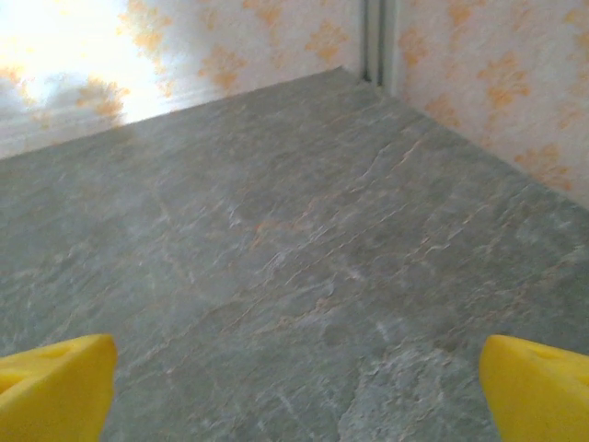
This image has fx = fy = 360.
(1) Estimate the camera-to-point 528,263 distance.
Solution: 21.6 cm from the camera.
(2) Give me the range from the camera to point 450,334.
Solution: 18.8 cm.
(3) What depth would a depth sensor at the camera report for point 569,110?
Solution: 28.4 cm or so.
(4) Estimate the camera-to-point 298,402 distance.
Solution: Point 298,402 sits about 17.1 cm away.
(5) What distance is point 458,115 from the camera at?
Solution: 39.8 cm.
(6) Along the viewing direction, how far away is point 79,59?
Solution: Looks like 38.7 cm.
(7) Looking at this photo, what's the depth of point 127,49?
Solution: The depth is 39.8 cm.
